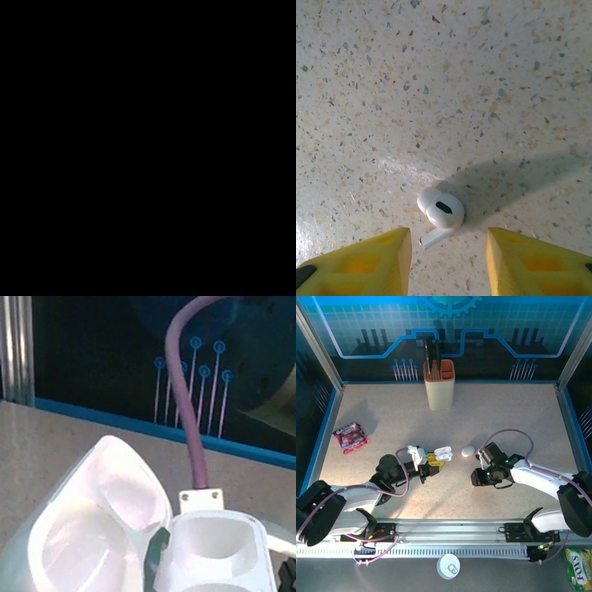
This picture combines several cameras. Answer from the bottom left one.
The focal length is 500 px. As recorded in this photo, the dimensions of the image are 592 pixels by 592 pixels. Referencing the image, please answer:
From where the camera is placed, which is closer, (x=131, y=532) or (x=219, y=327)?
(x=131, y=532)

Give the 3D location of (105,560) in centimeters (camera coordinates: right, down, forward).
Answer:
(-0.6, 1.7, 7.1)

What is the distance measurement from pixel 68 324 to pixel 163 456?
0.305 metres

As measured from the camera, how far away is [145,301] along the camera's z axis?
76.8cm

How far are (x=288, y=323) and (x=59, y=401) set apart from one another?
0.724 metres

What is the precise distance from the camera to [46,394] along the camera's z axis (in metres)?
0.900

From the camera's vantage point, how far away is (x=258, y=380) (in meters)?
0.207

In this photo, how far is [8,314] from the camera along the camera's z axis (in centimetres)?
84.6

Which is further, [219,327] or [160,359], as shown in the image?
[160,359]

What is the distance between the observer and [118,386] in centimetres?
83.2

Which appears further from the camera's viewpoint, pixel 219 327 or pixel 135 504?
pixel 219 327

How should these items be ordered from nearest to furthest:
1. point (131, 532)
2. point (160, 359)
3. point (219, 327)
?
point (131, 532) → point (219, 327) → point (160, 359)

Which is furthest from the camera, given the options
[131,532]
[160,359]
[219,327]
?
[160,359]

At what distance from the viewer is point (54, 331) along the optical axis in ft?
2.801

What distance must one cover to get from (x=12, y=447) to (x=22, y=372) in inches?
9.89

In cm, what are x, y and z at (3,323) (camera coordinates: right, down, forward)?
(-22.7, -18.8, 85.0)

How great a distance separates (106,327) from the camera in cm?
81.0

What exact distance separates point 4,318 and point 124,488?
0.809 m

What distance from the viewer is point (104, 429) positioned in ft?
2.468

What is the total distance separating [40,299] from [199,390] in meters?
0.298

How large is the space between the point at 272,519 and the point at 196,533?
44.9 centimetres

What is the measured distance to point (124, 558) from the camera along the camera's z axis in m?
0.075

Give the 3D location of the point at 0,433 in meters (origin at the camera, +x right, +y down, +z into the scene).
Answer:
(-0.197, -0.012, 0.707)
